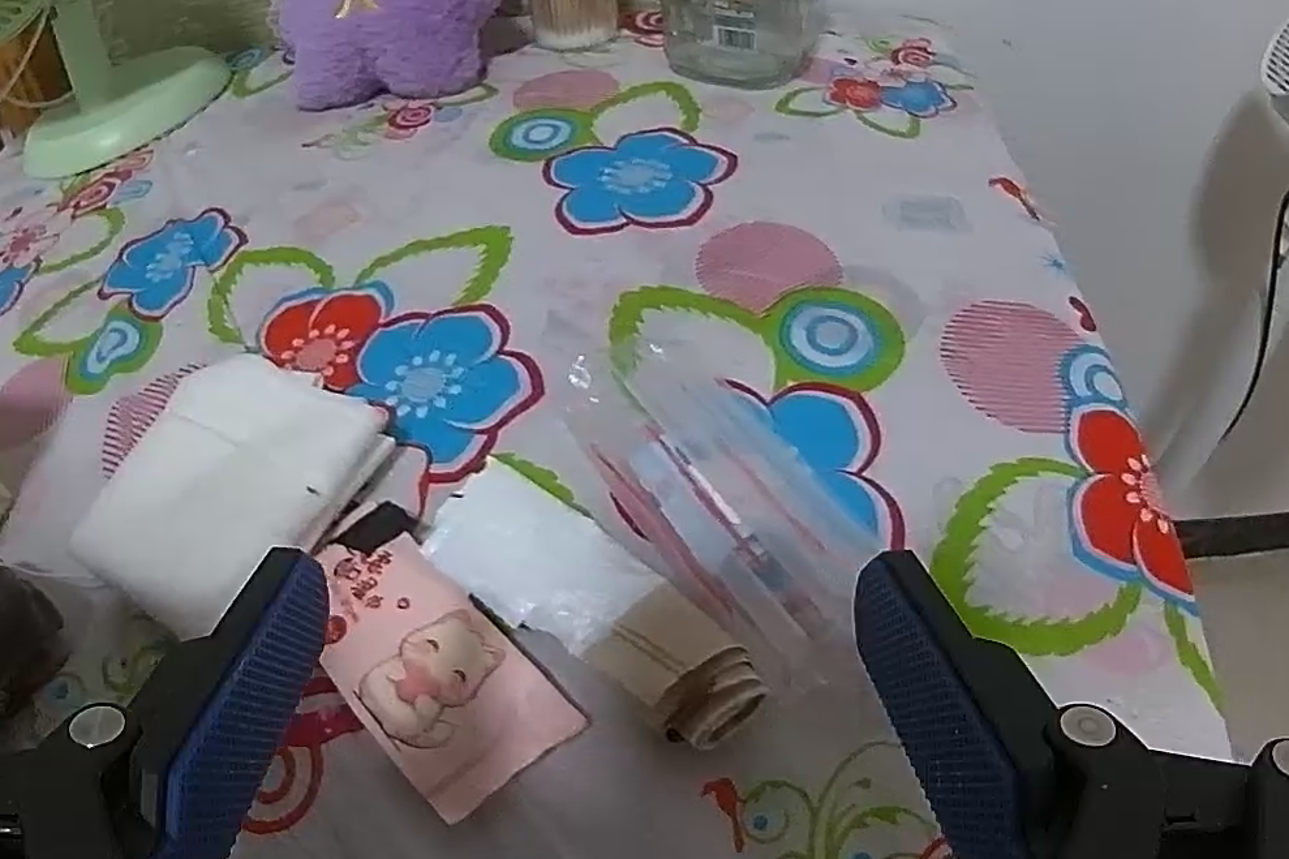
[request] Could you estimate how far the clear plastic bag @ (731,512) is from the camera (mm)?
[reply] 180 millimetres.
